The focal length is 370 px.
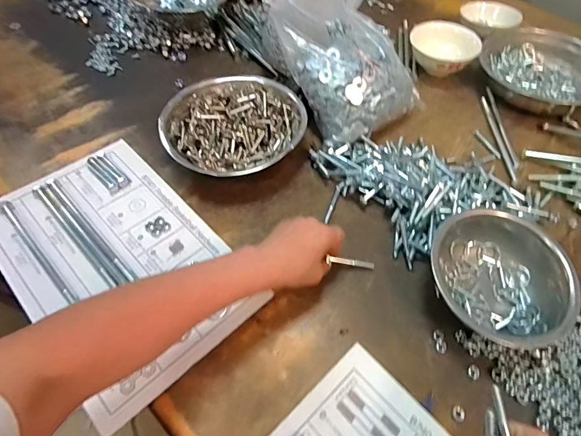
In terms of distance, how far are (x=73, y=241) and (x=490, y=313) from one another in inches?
21.76

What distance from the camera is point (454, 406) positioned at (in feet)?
1.316

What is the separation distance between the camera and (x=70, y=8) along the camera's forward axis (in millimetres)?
917

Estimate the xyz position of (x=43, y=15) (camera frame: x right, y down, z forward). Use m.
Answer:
(-0.563, -0.466, 0.909)

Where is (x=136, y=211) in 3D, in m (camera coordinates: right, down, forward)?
(-0.221, -0.009, 0.559)

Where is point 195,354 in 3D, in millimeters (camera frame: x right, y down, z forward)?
(-108, 156, 437)

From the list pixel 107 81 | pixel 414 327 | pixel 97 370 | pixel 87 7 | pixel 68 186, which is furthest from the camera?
pixel 87 7

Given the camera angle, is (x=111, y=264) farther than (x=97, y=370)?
Yes

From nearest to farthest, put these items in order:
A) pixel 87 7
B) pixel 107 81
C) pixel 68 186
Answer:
pixel 68 186 < pixel 107 81 < pixel 87 7

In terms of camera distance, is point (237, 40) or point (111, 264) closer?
point (111, 264)

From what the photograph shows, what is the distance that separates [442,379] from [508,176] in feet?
1.208

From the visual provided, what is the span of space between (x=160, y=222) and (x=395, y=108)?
1.400 feet

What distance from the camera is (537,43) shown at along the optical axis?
744 mm

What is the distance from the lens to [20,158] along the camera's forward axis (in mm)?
619

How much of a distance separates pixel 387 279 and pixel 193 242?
0.271m

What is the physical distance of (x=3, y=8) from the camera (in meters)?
0.928

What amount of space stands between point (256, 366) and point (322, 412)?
90mm

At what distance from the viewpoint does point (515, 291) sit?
0.466 meters

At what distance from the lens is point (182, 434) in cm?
39.5

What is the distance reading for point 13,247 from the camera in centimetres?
52.3

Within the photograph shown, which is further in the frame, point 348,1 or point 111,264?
point 348,1

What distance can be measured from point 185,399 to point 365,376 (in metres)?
0.200

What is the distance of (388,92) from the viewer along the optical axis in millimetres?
602
